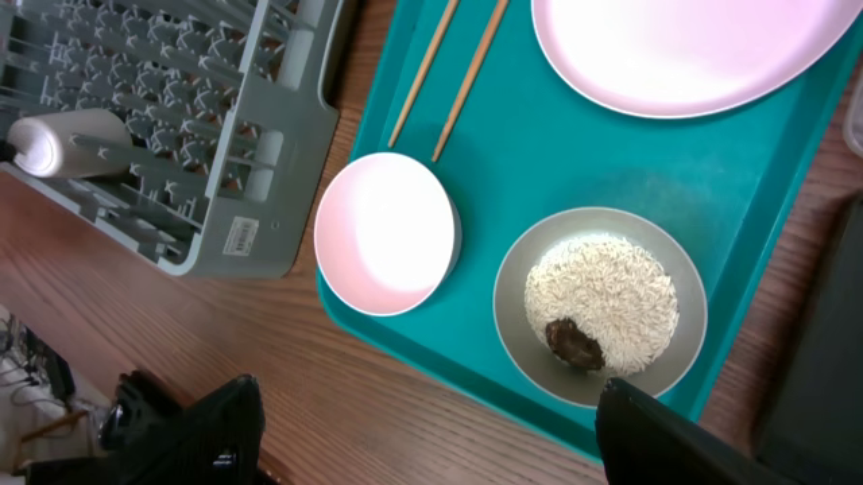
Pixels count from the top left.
| horizontal and vertical end effector correction for the thin wooden chopstick at column 492, row 26 | Right: 1.9 inches; up: 3.2 inches |
| side shift to align with the pinkish bowl at column 387, row 228 | Left: 1.4 inches |
| TCP lateral offset to the teal tray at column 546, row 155 | Right: 3.3 inches |
